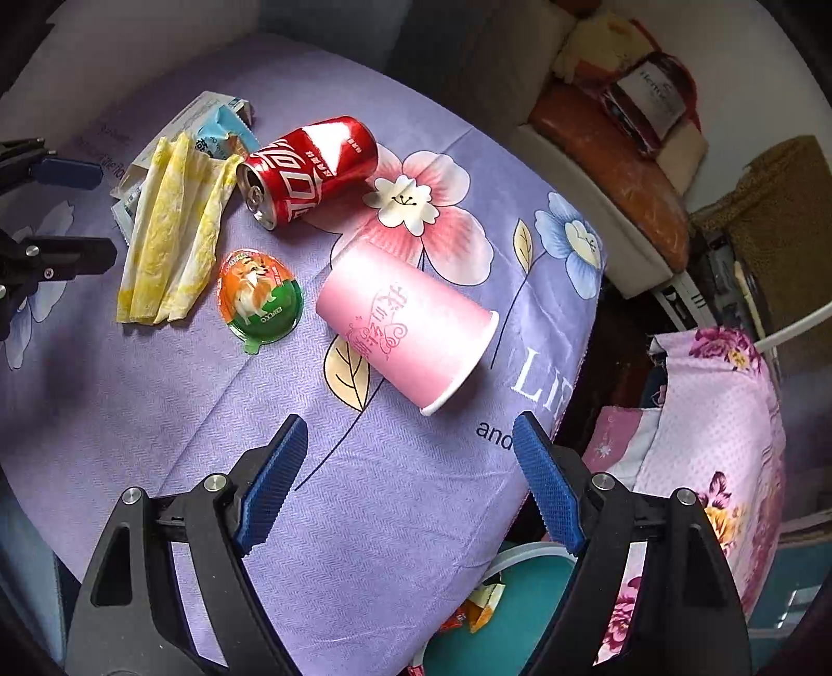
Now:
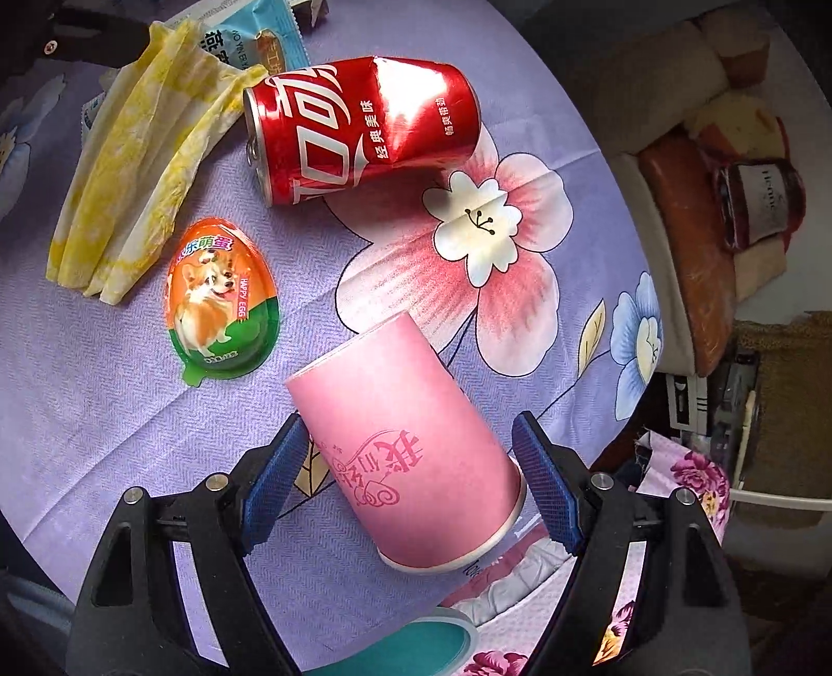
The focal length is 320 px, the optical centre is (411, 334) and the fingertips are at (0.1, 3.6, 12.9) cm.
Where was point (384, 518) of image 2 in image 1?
[407, 355]
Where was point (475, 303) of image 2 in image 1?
[422, 246]
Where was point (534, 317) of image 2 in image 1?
[469, 244]
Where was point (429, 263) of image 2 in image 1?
[382, 233]
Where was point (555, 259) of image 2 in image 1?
[467, 205]
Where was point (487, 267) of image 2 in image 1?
[420, 223]
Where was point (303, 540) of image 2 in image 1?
[370, 455]
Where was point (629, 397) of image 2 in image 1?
[585, 280]
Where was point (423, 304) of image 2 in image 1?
[388, 255]
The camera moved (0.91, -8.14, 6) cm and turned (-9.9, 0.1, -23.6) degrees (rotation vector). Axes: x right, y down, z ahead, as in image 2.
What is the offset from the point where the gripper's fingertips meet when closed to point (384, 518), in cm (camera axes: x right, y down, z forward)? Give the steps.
Same point in image 1: (407, 355)
Lens distortion: too large to triangulate
Estimated depth ~ 9.4 cm
Right of the camera ~ -0.9 cm
Down from the camera ~ 6.2 cm
From the fingertips = (right, down, depth) - fingertips = (-0.9, 6.2, 9.4) - (0.1, 3.6, 12.9) = (-1.0, 2.6, -3.5) cm
Would closing now pinch that exact spot? maybe
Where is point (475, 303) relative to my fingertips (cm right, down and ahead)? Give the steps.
Same point in image 1: (422, 246)
Lens distortion: small
Without the rotation = (422, 246) rotated by (9.9, -0.1, 23.6) degrees = (470, 197)
Disparity in y = 197 - 303 = -106 px
Pixels from centre = 197 - 334 = -137 px
Depth = (focal length * move down - pixels from centre * move ahead) / disparity = (320 * (-8.14) - (-137) * 6) / (-106) = (-2604.8 - (-822)) / (-106) = -1782.8 / (-106) = 16.8 cm
Right of the camera = (x - centre x) * depth / focal length = (475 - 411) * 16.8 / 320 = 3.4 cm
Down from the camera = (y - centre y) * depth / focal length = (303 - 334) * 16.8 / 320 = -1.6 cm
From the fingertips = (right, down, depth) - fingertips = (3.4, -1.6, 16.8) - (0.1, 3.6, 12.9) = (3.3, -5.2, 3.9) cm
Would closing now pinch that exact spot? no
